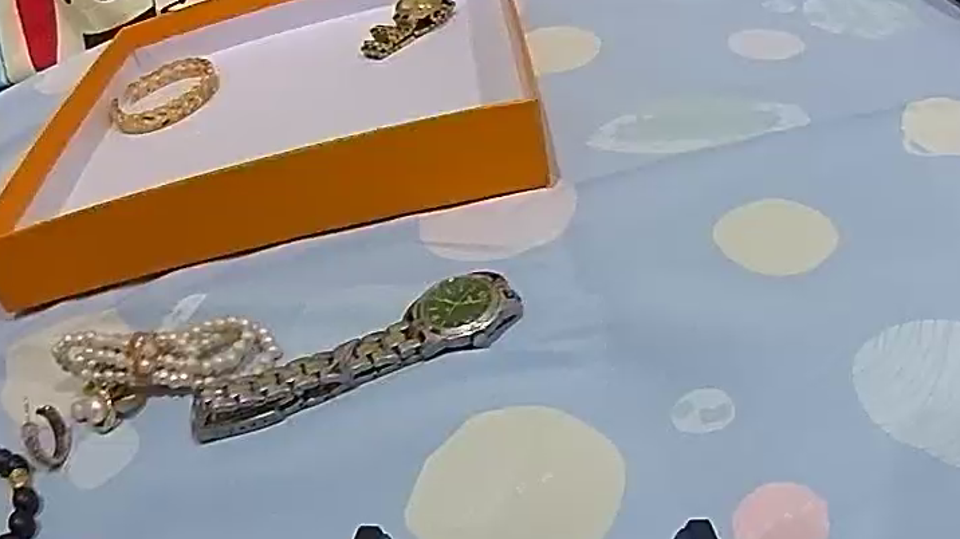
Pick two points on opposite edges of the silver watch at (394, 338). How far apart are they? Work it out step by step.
Actual span ≈ 9.2 cm
Edge pixels: (192, 413), (516, 293)
Span in pixels = √((516 − 192)² + (413 − 293)²) = 346 px
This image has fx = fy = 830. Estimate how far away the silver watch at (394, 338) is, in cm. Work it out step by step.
Distance = focal length × actual span / span in pixels = 830 × 9.2 / 346 = 22.1 cm
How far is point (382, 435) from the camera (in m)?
0.202
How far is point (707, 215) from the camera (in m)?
0.240
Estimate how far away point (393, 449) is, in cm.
19.7
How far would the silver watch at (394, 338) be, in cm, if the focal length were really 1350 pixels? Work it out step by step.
Distance = focal length × actual span / span in pixels = 1350 × 9.2 / 346 = 35.9 cm
